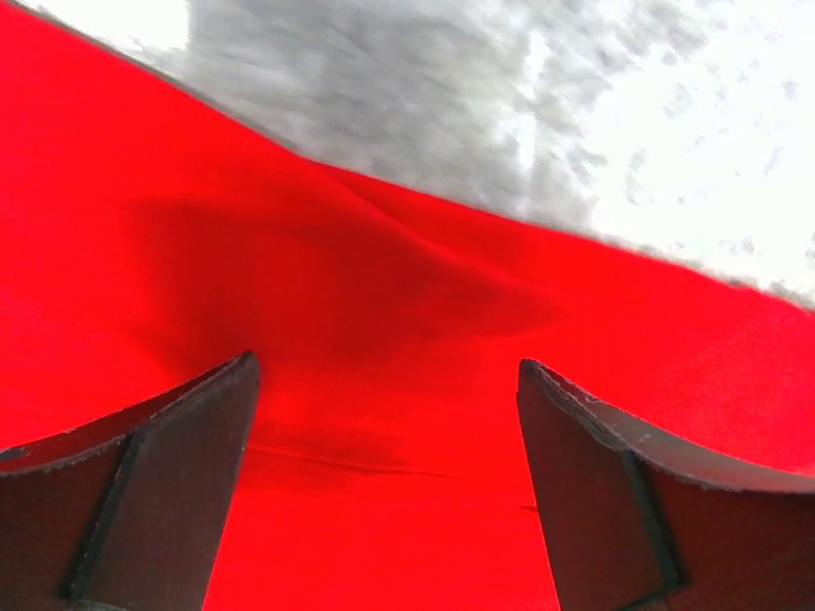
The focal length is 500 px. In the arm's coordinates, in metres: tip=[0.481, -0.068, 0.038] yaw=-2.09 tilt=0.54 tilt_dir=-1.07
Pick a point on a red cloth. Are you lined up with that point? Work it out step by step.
Red cloth: pixel (171, 242)
Where the gripper would land: (372, 340)
Offset right in the image ≈ -0.056 m
Offset up in the image ≈ 0.037 m
Image right, in the arm's axes = (cos(yaw), sin(yaw)) = (cos(-2.09), sin(-2.09)) = (-0.496, -0.868)
Image up, in the arm's axes = (-sin(yaw), cos(yaw)) = (0.868, -0.496)
Move = offset right × image right + offset up × image up = -0.056 × (-0.496, -0.868) + 0.037 × (0.868, -0.496) = (0.060, 0.030) m
Target = tip + move = (0.481, -0.068) + (0.060, 0.030) = (0.541, -0.038) m
Distance to move = √(0.060² + 0.030²) = 0.067 m
Lined up (within 0.02 m)? 0.067 ≥ 0.02, so no
